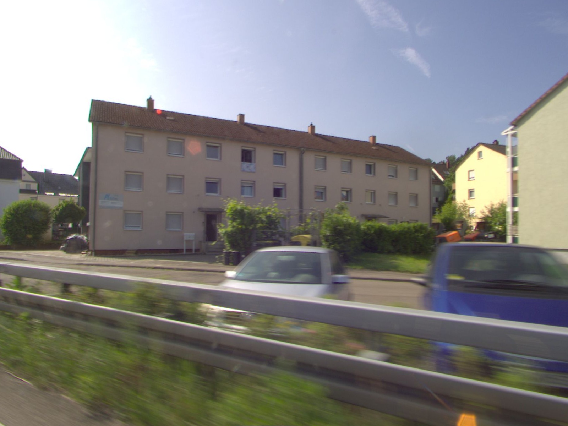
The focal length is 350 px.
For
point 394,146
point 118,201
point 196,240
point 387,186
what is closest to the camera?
point 118,201

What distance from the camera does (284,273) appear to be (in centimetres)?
621

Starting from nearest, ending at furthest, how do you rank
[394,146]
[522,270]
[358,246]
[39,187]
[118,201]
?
[522,270], [358,246], [118,201], [394,146], [39,187]

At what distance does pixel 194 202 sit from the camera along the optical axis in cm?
2577

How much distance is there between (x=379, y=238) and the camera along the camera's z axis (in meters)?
23.2

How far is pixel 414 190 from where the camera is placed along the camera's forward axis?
36.6m

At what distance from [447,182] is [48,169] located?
278 feet

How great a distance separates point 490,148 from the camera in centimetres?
5322

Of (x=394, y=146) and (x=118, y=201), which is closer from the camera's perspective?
(x=118, y=201)

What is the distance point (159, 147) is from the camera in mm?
24759

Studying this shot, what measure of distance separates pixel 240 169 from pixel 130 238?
378 inches

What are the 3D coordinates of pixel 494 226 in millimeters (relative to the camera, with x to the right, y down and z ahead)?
(18577, 1145, 31813)

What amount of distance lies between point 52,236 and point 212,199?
18.8 m

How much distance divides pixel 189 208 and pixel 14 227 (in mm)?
16251

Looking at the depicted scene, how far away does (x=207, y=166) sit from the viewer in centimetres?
2638

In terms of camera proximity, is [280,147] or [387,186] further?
[387,186]

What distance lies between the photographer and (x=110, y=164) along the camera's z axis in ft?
76.1

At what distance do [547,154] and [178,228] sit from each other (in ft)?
79.3

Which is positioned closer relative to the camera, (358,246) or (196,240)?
(358,246)

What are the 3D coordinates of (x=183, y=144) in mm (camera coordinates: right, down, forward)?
(-7584, -4904, 25826)

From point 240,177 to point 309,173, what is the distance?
6.45 meters

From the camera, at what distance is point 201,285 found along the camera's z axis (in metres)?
11.8

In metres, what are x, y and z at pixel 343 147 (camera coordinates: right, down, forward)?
(5.81, -6.15, 34.57)
